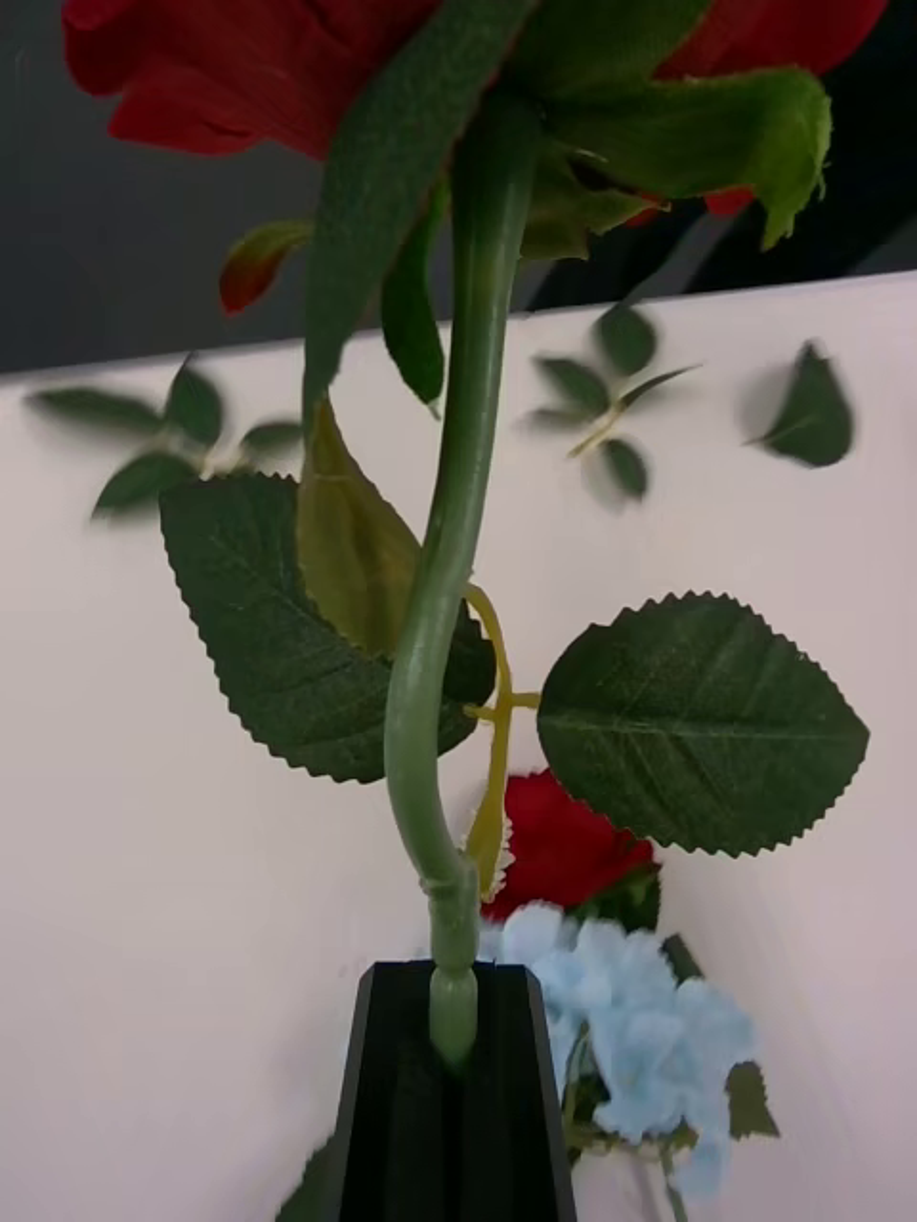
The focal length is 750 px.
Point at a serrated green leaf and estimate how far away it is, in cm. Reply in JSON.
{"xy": [707, 722], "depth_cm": 9.4}
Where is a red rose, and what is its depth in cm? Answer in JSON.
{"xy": [554, 846], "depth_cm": 33.7}
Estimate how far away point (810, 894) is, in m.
0.416
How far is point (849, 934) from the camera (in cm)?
41.4
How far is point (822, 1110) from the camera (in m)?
0.381
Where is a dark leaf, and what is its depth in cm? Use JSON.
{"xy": [816, 417], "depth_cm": 50.6}
